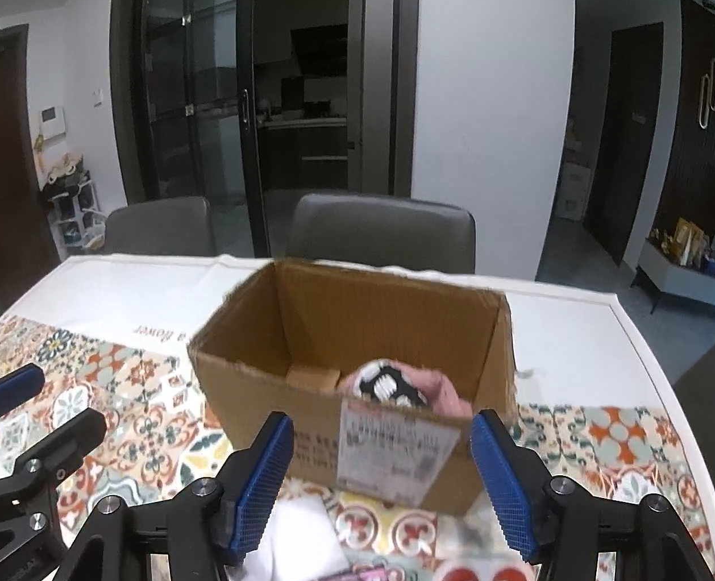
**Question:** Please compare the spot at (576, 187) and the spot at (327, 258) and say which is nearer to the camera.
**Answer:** The spot at (327, 258).

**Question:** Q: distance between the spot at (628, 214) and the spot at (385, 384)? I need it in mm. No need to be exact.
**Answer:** About 2878 millimeters.

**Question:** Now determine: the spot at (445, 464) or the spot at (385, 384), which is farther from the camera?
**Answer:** The spot at (385, 384).

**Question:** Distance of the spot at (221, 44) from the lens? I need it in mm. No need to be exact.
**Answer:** About 1233 millimeters.

